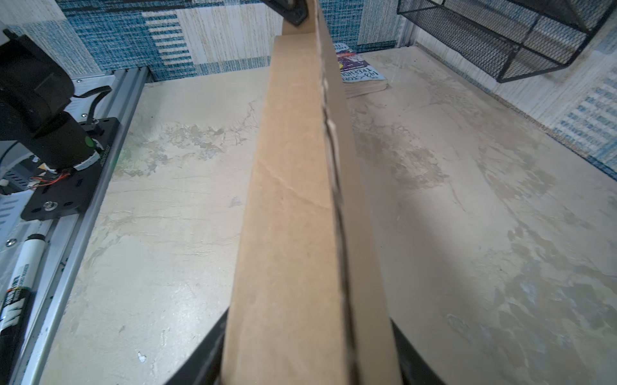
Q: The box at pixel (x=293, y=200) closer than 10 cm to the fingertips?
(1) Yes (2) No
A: (1) Yes
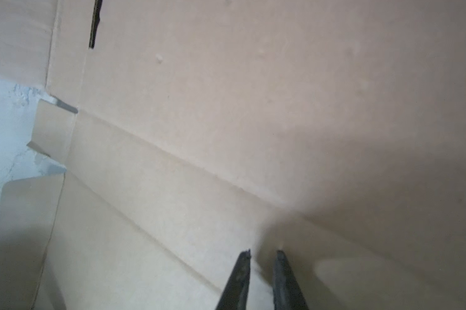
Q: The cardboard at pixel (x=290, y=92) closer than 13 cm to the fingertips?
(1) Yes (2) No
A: (1) Yes
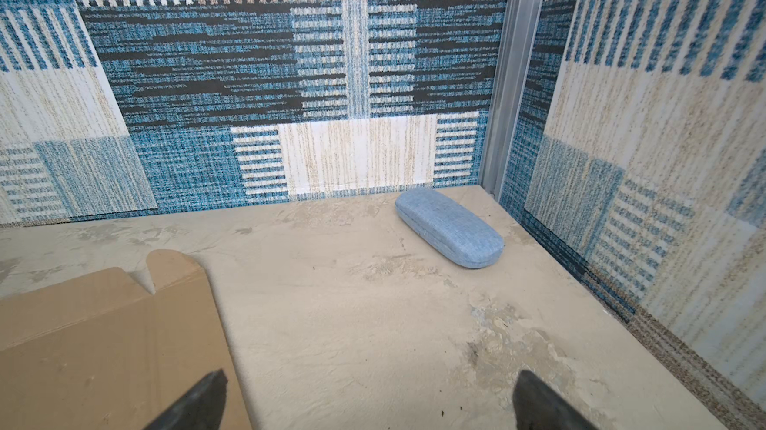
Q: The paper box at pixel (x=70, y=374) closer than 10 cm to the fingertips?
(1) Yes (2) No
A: (2) No
